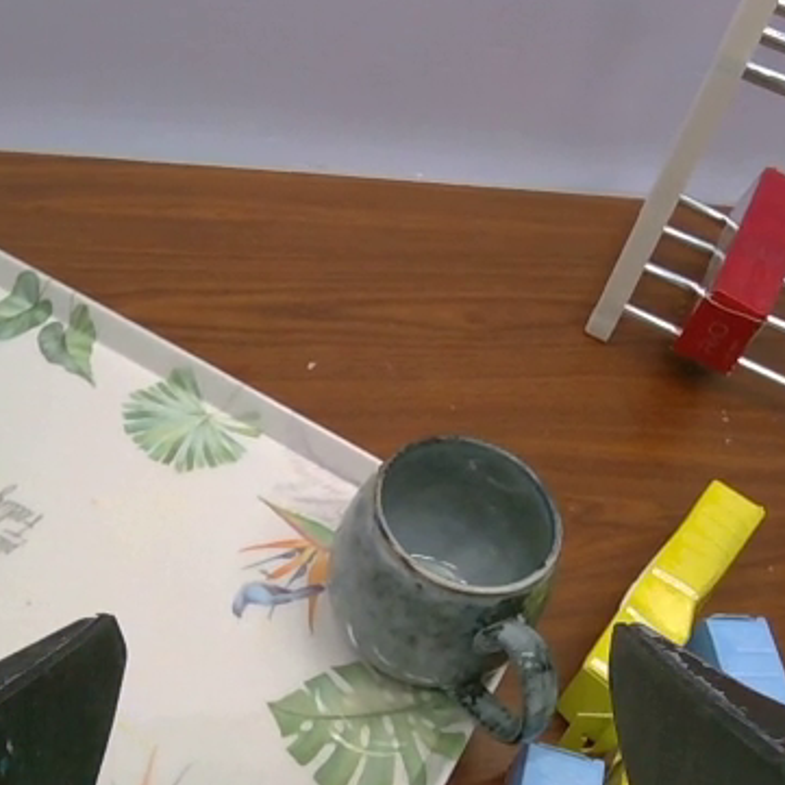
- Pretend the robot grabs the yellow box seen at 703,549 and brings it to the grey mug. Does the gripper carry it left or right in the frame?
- Left.
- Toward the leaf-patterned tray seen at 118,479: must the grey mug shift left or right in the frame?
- Left.
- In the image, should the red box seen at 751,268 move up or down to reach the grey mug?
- Down.
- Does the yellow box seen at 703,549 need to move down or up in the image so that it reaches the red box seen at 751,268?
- Up.
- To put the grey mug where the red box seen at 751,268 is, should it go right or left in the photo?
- Right.
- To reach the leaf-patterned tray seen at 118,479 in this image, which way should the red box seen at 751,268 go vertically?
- Down.
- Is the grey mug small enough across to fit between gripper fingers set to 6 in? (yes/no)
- Yes.
